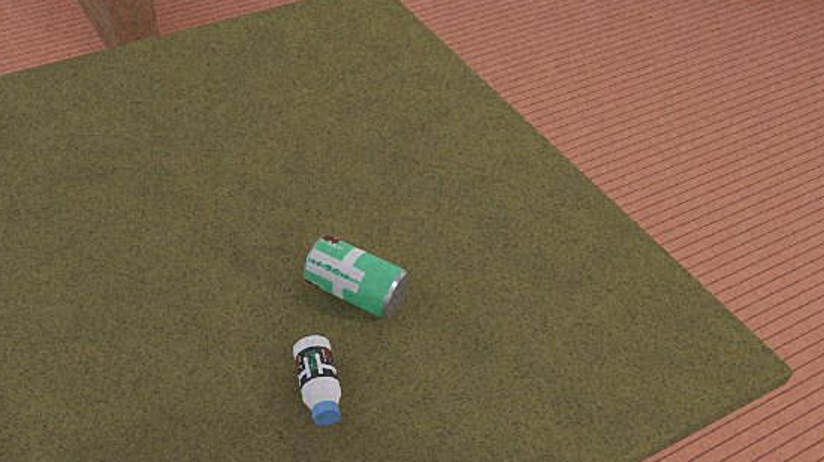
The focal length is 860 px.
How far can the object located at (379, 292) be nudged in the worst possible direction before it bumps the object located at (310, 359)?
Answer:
Approximately 6.9 cm
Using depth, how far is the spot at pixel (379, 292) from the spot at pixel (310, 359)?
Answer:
Approximately 12.3 cm
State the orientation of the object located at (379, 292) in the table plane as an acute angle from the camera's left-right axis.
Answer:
Approximately 29°
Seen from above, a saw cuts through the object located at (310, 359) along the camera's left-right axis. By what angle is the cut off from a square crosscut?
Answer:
Approximately 19°
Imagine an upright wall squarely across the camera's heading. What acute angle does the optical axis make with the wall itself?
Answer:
Approximately 45°
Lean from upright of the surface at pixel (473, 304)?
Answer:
Approximately 90°
